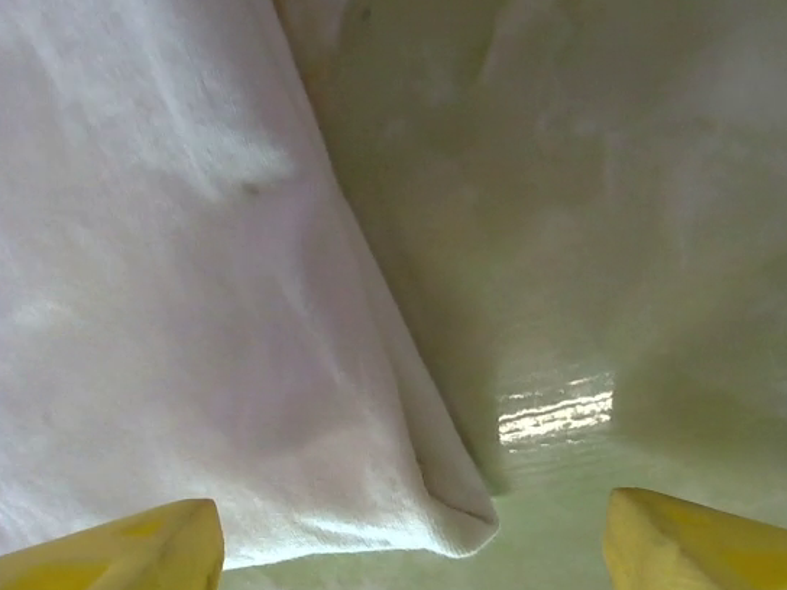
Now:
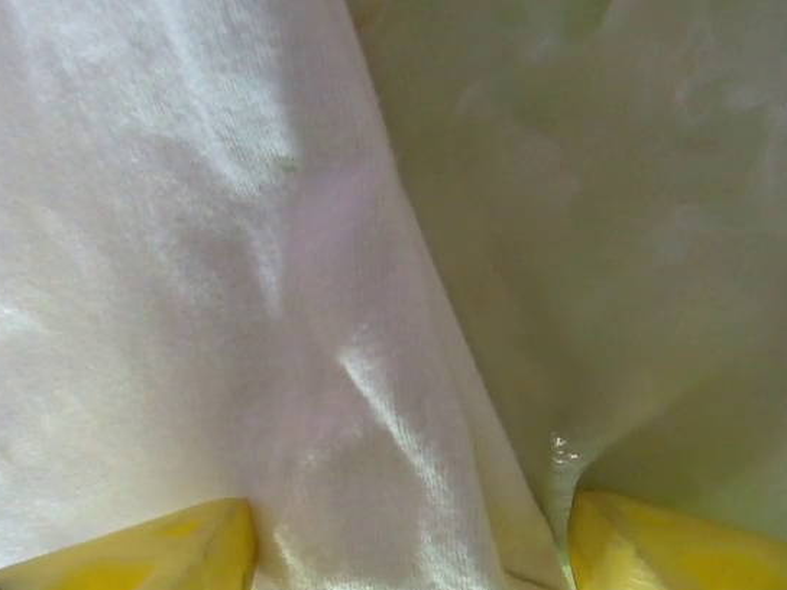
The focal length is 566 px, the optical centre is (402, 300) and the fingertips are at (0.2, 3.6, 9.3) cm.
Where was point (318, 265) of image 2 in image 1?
[277, 266]
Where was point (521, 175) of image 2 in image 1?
[434, 186]
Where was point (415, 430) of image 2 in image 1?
[353, 381]
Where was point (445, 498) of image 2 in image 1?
[378, 433]
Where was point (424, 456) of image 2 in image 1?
[360, 400]
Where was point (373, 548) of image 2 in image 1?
[328, 481]
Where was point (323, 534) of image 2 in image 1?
[289, 475]
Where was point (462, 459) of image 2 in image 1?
[390, 402]
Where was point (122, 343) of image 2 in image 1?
[136, 330]
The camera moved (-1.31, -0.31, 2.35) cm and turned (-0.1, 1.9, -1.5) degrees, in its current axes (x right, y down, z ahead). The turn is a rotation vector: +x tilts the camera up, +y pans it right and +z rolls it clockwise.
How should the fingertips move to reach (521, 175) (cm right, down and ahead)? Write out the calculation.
In image 1: (434, 186)
Lens distortion: small
With the camera's turn undone = (434, 186) rotated by (0.1, -1.9, 1.5) degrees = (418, 186)
Parallax in x = 418 - 521 = -103 px
Pixels from centre = 418 - 402 = 16 px
Depth = (focal length * move right - pixels from centre * move ahead) / parallax = (566 * (-1.31) - 16 * 2.35) / (-103) = (-741.46 - 37.6) / (-103) = -779.06 / (-103) = 7.6 cm
Right of the camera = (x - centre x) * depth / focal length = (521 - 402) * 7.6 / 566 = 1.6 cm
Down from the camera = (y - centre y) * depth / focal length = (175 - 300) * 7.6 / 566 = -1.7 cm
Offset = (right, down, depth) - fingertips = (1.6, -1.7, 7.6) - (0.2, 3.6, 9.3) = (1.4, -5.3, -1.7) cm
Is that point where the fingertips would close? no
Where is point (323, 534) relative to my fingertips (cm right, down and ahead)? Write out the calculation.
In image 1: (289, 475)
Lens distortion: small
With the camera's turn undone = (289, 475) rotated by (0.1, -1.9, 1.5) degrees = (265, 472)
Parallax in y = 472 - 534 = -62 px
Pixels from centre = 472 - 300 = 172 px
Depth = (focal length * move down - pixels from centre * move ahead) / parallax = (566 * (-0.31) - 172 * 2.35) / (-62) = (-175.46 - 404.2) / (-62) = -579.66 / (-62) = 9.3 cm
Right of the camera = (x - centre x) * depth / focal length = (323 - 402) * 9.3 / 566 = -1.3 cm
Down from the camera = (y - centre y) * depth / focal length = (534 - 300) * 9.3 / 566 = 3.8 cm
Offset = (right, down, depth) - fingertips = (-1.3, 3.8, 9.3) - (0.2, 3.6, 9.3) = (-1.5, 0.2, 0.0) cm
Is that point where the fingertips would close? yes
